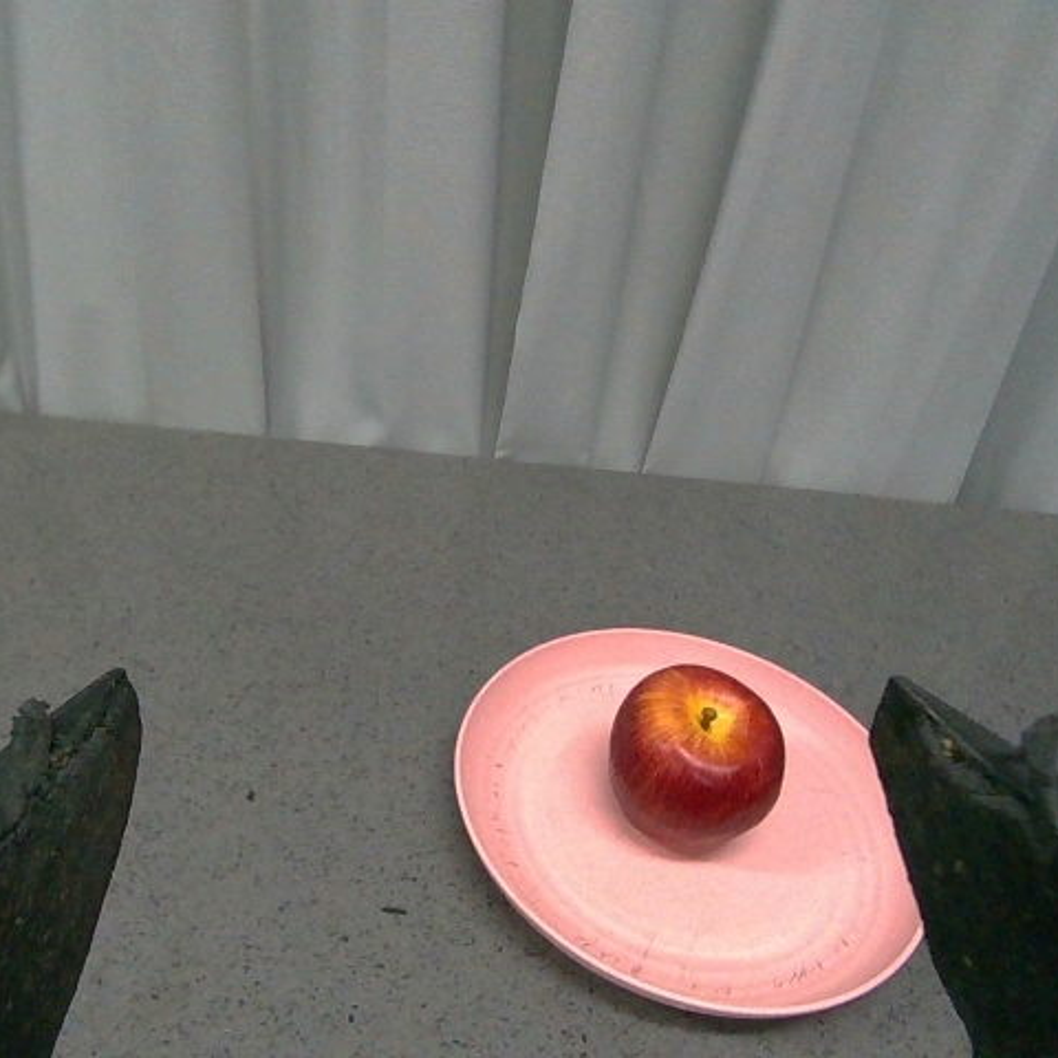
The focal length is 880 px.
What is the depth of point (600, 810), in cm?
43.6
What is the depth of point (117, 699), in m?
0.091
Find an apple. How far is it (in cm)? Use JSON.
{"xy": [695, 737], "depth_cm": 38.8}
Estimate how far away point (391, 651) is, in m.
0.538
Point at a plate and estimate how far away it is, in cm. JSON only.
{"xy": [783, 924], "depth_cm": 39.0}
